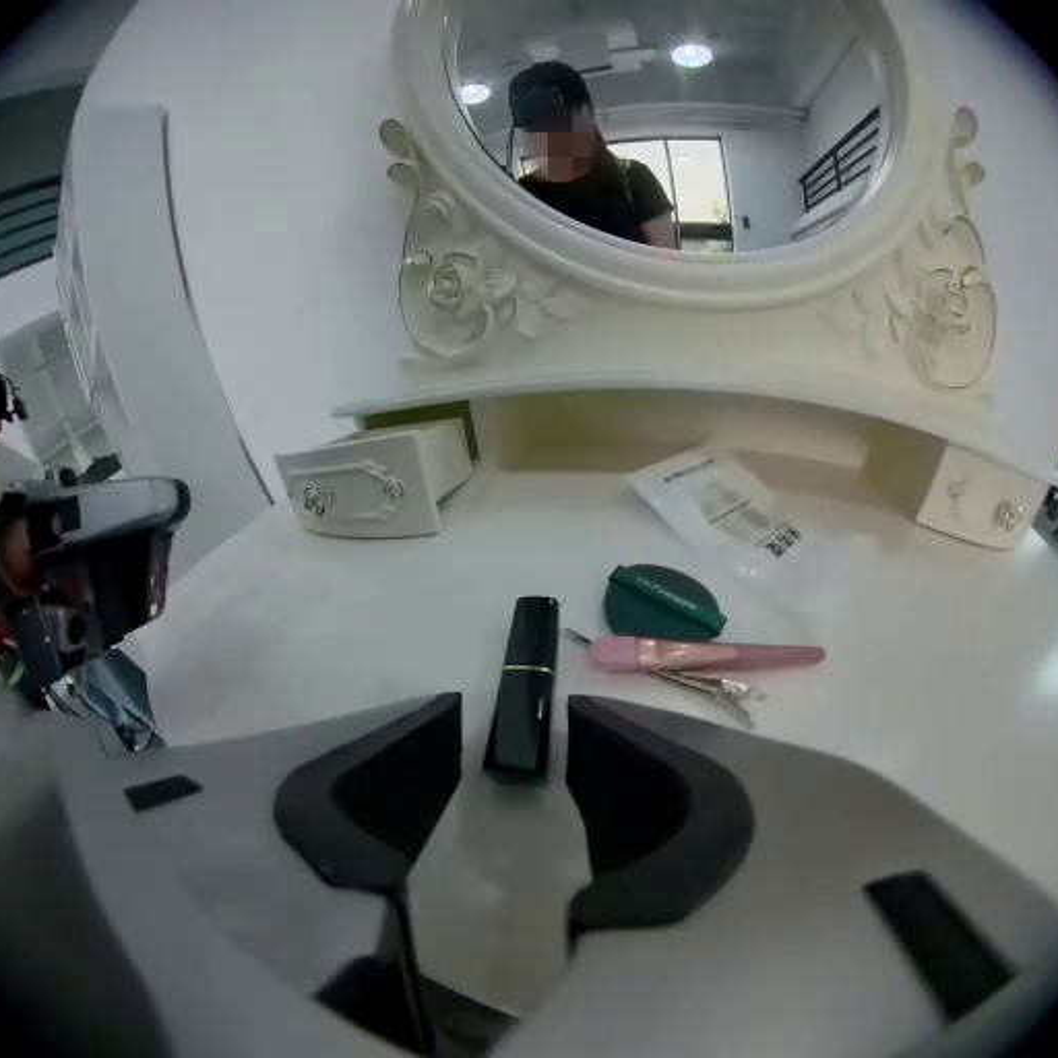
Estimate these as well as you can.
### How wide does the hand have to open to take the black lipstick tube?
0.020 meters

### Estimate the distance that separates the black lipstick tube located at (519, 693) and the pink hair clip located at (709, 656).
0.080 meters

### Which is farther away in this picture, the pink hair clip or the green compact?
the green compact

